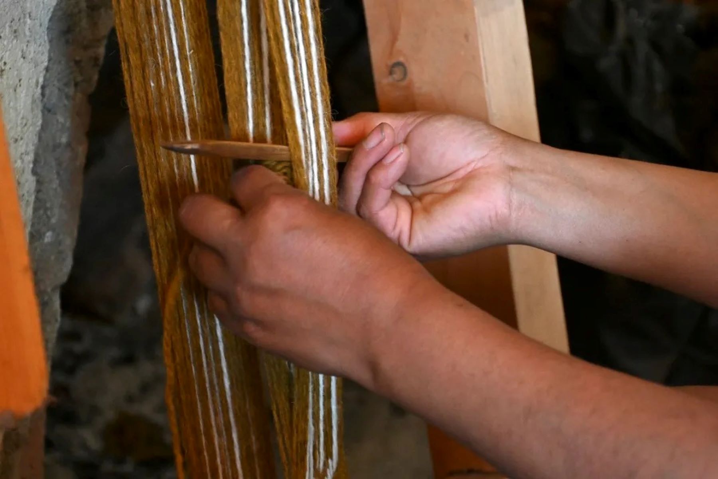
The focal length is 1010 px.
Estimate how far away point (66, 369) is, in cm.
83.8
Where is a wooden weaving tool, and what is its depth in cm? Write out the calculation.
Position in the image: (242, 150)
Endpoints: (161, 146), (350, 156)
Size in the image = √((350 - 161)² + (156 - 146)²) = 189 px
True size ≈ 11.0 cm
Depth = focal length × true size / size in the image = 1010 × 11.0 / 189 = 58.8 cm
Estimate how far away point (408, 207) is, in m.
0.722
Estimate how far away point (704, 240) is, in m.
0.705
